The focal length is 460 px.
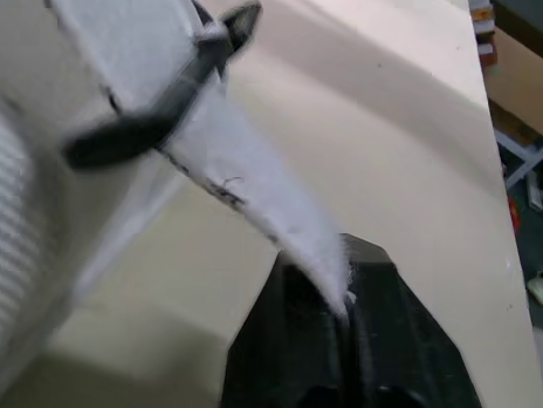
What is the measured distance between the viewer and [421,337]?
0.061 meters

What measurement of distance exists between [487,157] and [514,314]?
0.102 metres

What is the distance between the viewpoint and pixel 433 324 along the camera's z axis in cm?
6.3

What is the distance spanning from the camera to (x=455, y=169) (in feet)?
0.737

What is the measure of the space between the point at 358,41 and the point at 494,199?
0.387ft

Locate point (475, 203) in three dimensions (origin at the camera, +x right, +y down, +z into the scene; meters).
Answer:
(0.096, 0.000, 0.212)

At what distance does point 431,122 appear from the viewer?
24.4 centimetres

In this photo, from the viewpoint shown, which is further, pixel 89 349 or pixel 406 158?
pixel 406 158

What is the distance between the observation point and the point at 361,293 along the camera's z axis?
65 millimetres

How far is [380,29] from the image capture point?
292mm

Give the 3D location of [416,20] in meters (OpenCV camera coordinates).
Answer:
(0.106, -0.134, 0.335)

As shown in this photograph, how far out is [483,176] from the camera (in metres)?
0.232

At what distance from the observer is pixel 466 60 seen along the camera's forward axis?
329mm

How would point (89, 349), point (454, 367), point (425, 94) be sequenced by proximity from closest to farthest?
point (454, 367)
point (89, 349)
point (425, 94)

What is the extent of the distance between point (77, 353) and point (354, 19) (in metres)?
0.255

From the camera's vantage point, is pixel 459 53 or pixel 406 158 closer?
pixel 406 158

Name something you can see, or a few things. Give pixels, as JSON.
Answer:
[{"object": "white strap", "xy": [241, 162]}]

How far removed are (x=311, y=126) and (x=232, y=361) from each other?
0.144 metres
